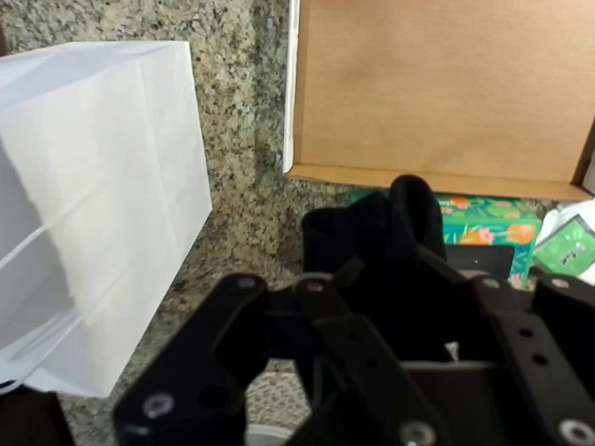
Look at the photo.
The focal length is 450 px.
How much depth separates point 90,75 from point 219,249?
(1) 16.9 centimetres
(2) 61.7 centimetres
(3) 32.3 centimetres
=> (3)
Which sits further from the lens, point 475,100 or point 18,162?
(1) point 18,162
(2) point 475,100
=> (2)
Next: point 370,164 or point 39,98, which is closer to the camera?
(1) point 39,98
(2) point 370,164
=> (1)
What's the z-distance of point 71,375 from the camera?
(1) 16.2 centimetres
(2) 35.5 centimetres
(3) 7.4 centimetres
=> (2)
dist point 370,164 to point 18,162?
(1) 42.3 centimetres
(2) 89.5 centimetres
=> (1)
